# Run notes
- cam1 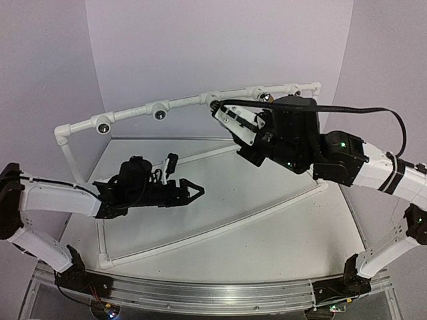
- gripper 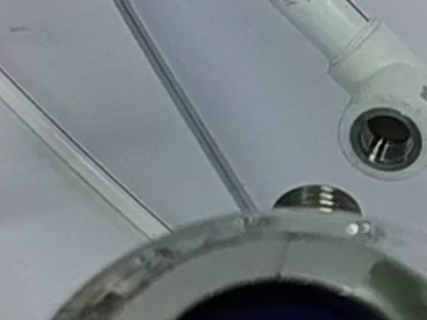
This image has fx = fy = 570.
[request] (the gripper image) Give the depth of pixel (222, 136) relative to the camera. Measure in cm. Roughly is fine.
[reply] ~81 cm
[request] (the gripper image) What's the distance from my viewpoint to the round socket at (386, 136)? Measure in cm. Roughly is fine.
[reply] ~21 cm
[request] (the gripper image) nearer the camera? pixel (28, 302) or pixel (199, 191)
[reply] pixel (28, 302)
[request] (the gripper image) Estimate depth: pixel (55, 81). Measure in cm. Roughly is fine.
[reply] ~67 cm
